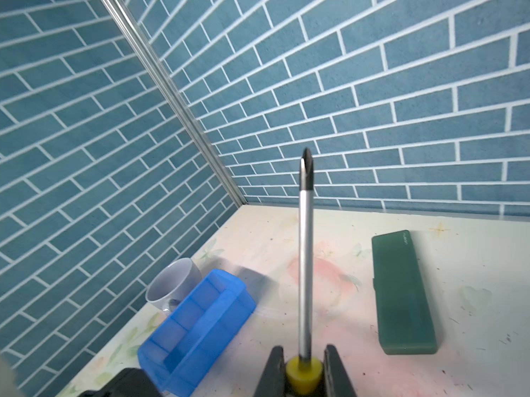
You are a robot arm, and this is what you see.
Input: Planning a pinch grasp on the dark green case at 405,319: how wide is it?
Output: Somewhere near 6.9 centimeters.
